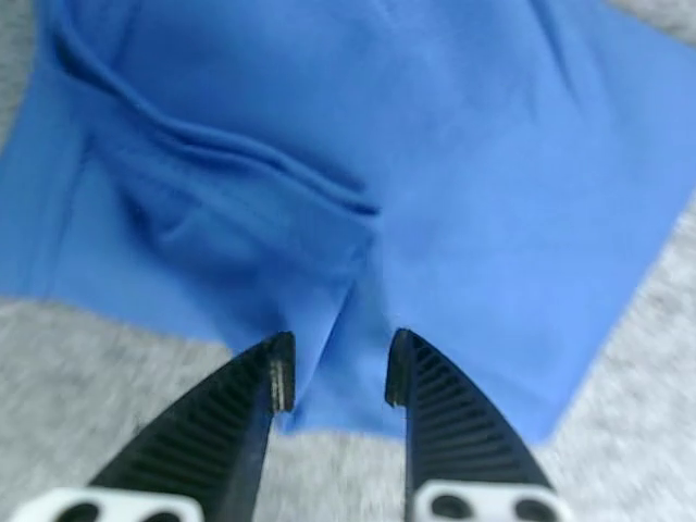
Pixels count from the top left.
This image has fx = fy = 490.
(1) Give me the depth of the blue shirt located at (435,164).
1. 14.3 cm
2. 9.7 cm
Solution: 1. 14.3 cm
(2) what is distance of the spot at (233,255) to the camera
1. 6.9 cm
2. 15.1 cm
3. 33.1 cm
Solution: 2. 15.1 cm
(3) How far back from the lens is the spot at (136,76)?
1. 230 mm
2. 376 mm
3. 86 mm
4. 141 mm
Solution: 4. 141 mm
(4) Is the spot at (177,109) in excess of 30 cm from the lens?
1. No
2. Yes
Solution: 1. No
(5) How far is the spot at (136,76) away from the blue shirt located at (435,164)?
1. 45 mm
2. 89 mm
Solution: 2. 89 mm
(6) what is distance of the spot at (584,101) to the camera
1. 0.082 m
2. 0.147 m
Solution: 2. 0.147 m
